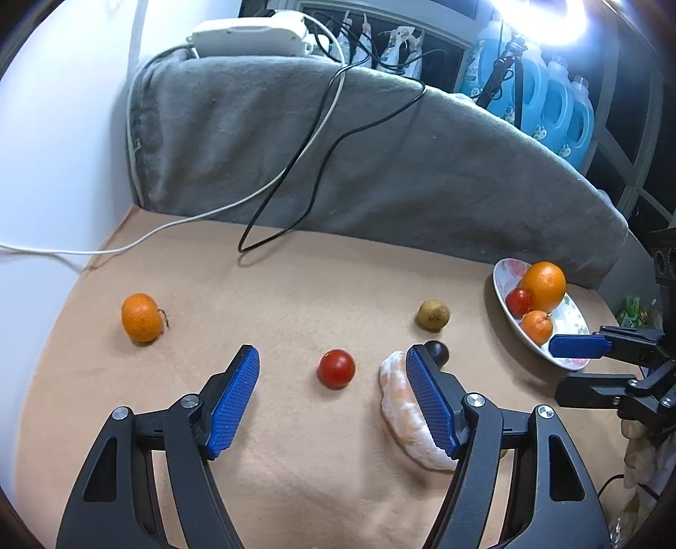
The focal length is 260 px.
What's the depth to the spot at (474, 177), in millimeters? 242 millimeters.
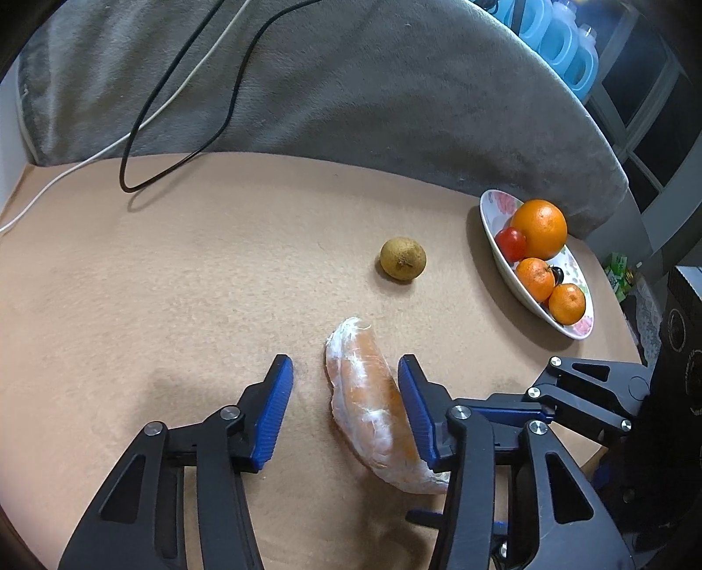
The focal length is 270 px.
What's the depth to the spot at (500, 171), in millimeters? 249 millimeters.
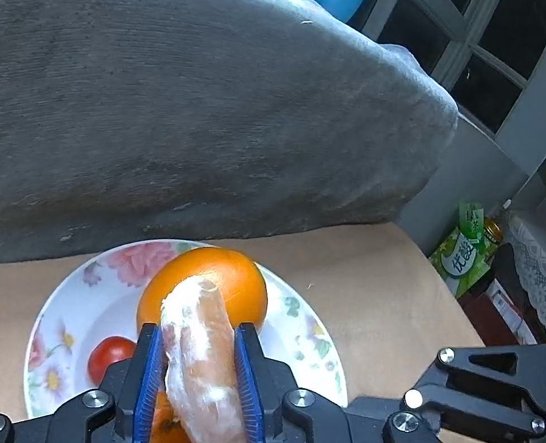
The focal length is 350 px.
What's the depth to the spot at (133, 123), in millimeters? 160 millimeters.
